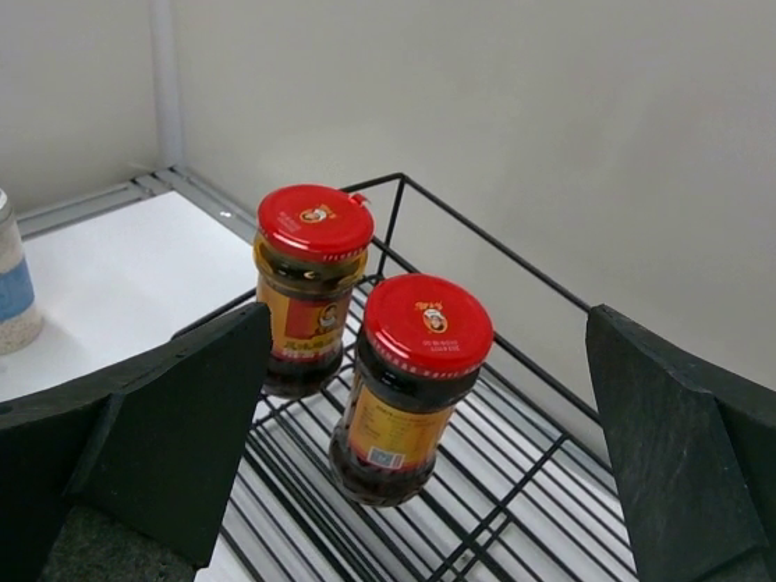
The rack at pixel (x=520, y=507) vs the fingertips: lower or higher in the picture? lower
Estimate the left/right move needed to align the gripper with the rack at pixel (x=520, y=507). 7.3 centimetres right
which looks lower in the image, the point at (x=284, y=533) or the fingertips the point at (x=284, y=533)
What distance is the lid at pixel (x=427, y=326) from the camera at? 26.7 centimetres
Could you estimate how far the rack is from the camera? 49.9 centimetres
